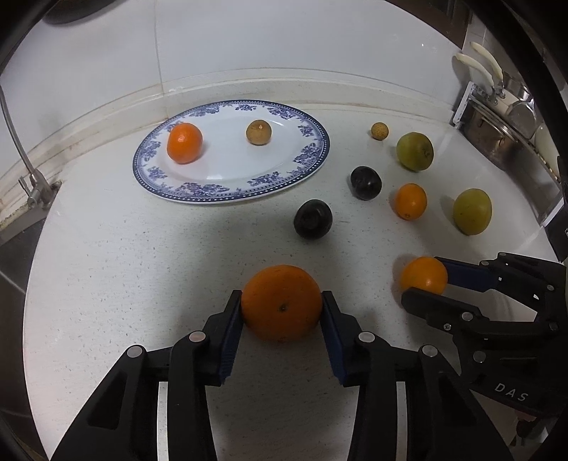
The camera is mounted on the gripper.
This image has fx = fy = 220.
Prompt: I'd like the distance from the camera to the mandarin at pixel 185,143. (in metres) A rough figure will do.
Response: 0.17 m

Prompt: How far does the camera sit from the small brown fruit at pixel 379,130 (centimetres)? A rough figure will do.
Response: 25 cm

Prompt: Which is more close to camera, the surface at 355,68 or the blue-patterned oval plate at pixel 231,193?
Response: the blue-patterned oval plate at pixel 231,193

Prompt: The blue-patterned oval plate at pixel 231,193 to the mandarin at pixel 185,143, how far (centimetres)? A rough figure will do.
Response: 8 cm

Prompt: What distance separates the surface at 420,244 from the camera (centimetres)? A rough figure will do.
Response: 16 cm

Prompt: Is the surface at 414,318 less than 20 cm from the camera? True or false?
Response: true

